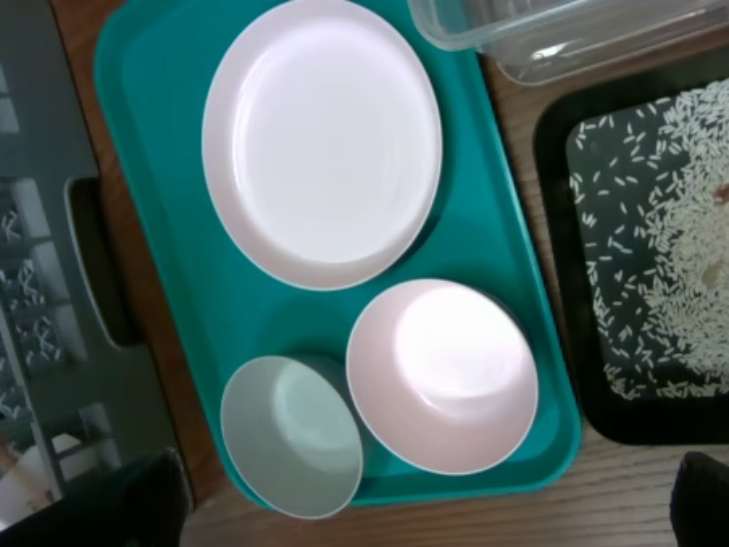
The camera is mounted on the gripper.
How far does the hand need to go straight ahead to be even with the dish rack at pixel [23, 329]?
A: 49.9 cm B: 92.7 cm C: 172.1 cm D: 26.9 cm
D
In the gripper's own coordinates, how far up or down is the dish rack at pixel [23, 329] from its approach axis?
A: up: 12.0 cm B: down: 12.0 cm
B
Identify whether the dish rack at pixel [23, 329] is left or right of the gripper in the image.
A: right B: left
B
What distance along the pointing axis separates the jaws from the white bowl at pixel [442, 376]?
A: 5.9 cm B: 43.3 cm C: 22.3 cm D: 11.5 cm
C
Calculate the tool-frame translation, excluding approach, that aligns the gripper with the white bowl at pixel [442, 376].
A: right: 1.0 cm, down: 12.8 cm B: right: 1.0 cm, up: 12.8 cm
A
